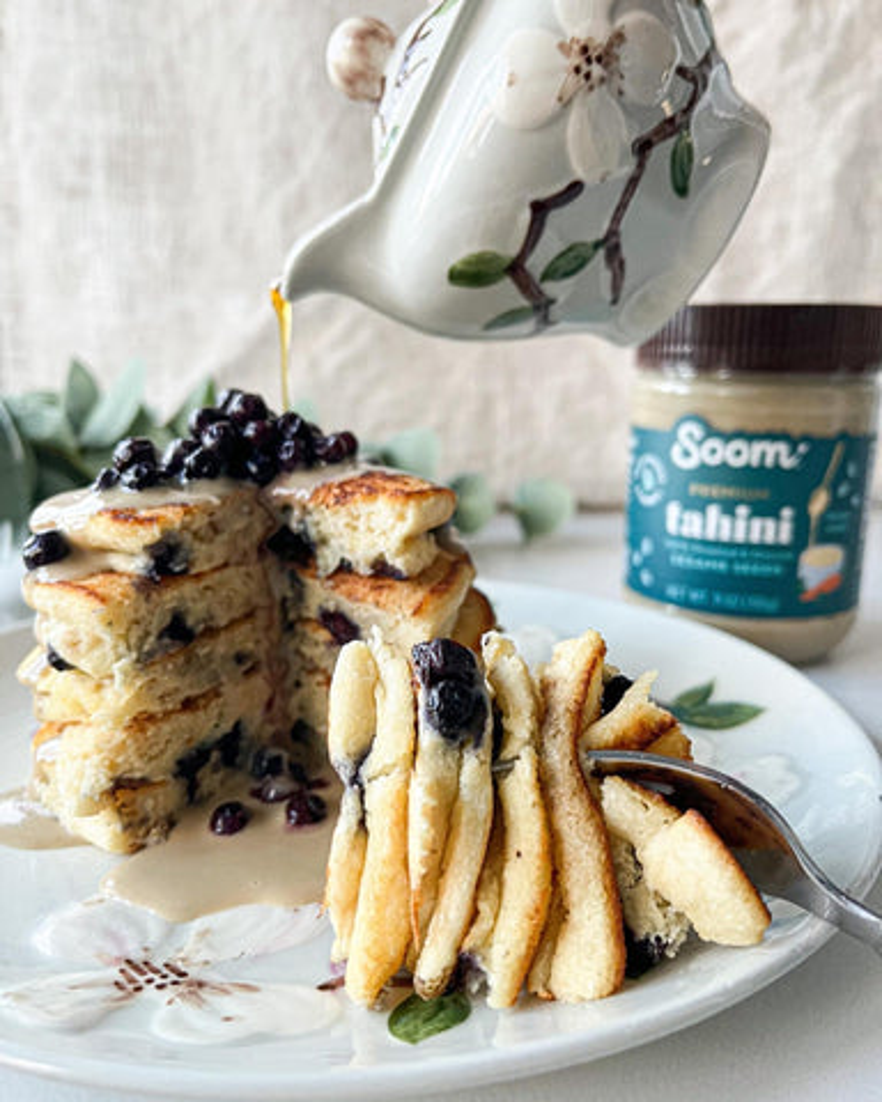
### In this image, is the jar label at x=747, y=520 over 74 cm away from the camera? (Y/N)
N.

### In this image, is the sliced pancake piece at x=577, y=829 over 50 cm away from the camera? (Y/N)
N.

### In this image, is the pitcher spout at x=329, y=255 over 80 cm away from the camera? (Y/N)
N.

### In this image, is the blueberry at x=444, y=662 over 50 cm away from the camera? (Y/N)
N.

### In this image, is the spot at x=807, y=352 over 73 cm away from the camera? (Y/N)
N.

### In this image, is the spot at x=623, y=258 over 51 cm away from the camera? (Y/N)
N.

